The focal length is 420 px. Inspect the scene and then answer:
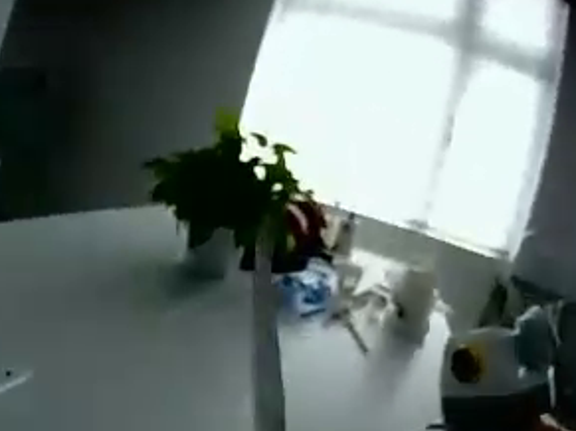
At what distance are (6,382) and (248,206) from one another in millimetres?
629

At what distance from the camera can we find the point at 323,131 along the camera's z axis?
2.327 meters

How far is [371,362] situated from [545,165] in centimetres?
191.8

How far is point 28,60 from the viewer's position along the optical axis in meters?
2.468

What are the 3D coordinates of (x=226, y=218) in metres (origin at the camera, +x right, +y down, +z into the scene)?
(-0.132, 0.006, 0.902)

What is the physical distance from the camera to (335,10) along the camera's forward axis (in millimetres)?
2264

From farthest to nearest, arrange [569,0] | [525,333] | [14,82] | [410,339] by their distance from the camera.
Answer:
[14,82] → [569,0] → [410,339] → [525,333]

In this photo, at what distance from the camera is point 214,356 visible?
597mm

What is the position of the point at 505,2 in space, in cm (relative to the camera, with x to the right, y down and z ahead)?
(128.7, -129.7, 201.6)

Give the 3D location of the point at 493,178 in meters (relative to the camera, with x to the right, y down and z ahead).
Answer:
(1.144, -0.230, 2.137)

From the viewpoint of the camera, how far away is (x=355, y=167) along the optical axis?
2303mm

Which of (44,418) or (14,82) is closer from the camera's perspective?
(44,418)

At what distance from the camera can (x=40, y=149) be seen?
250.4 cm

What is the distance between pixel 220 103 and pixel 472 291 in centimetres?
175.0

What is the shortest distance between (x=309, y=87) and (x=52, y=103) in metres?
1.719

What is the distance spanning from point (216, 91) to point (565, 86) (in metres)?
2.028

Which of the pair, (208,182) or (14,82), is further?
(14,82)

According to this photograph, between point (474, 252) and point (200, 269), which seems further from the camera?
point (474, 252)

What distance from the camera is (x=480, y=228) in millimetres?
2174

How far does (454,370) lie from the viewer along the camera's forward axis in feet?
0.878

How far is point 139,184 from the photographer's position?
8.001ft

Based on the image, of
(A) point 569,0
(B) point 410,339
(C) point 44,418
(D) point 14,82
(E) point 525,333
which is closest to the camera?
(E) point 525,333

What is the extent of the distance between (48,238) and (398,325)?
0.870 m
